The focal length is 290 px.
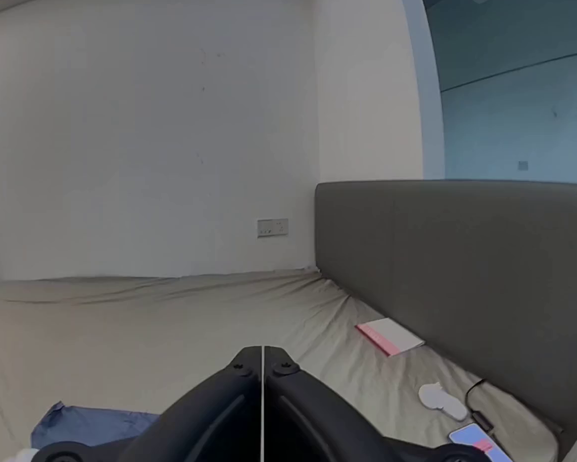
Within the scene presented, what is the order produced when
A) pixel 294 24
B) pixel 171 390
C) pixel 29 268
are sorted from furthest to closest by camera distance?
1. pixel 294 24
2. pixel 29 268
3. pixel 171 390

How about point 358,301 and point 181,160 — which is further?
point 181,160

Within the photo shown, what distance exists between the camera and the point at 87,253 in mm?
1290

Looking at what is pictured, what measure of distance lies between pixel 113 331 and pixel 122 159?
2.971 feet

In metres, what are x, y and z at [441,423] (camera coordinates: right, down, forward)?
(0.339, 0.410, 0.470)

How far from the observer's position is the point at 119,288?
47.63 inches

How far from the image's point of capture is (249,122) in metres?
1.476

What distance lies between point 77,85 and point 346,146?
149.9 cm

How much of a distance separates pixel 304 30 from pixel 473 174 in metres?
4.618

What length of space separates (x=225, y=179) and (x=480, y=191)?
1.209 meters

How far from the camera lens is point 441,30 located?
452.0cm

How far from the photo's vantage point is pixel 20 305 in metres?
0.877

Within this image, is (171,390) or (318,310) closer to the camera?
(171,390)

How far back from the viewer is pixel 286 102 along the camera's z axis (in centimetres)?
152.0

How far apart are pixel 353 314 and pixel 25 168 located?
6.033 ft

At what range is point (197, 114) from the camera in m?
1.386

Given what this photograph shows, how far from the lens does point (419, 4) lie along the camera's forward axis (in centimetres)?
79.5

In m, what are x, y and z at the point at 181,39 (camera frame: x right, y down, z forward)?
(-0.577, -1.081, 1.289)

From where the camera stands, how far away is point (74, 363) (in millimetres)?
609

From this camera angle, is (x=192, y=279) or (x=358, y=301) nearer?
(x=358, y=301)

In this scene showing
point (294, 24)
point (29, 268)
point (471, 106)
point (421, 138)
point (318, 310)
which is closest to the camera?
point (421, 138)

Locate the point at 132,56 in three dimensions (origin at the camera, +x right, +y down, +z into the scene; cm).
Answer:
(-83.9, -97.0, 121.8)

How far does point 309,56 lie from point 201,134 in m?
0.810
